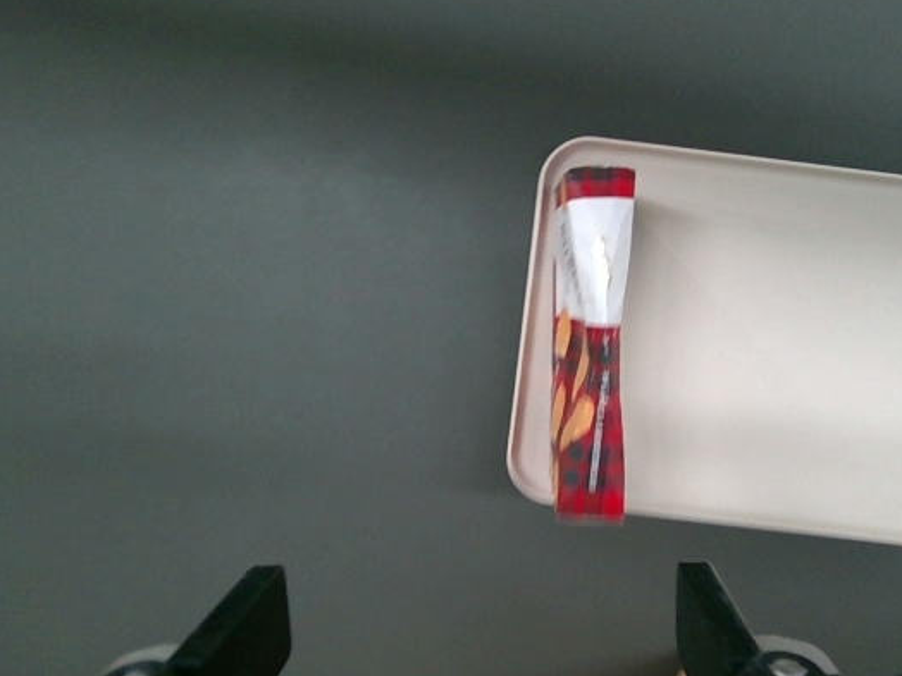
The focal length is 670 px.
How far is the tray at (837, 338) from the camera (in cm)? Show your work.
Physical size ≈ 26.6 cm
Opposite edges: (765, 528), (810, 166)
Size in pixels = √((810 − 765)² + (528 − 166)²) = 365 px
Distance = focal length × physical size / size in pixels = 670 × 26.6 / 365 = 48.8 cm
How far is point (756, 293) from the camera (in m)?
0.480
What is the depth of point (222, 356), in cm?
49.9
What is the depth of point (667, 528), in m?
0.503
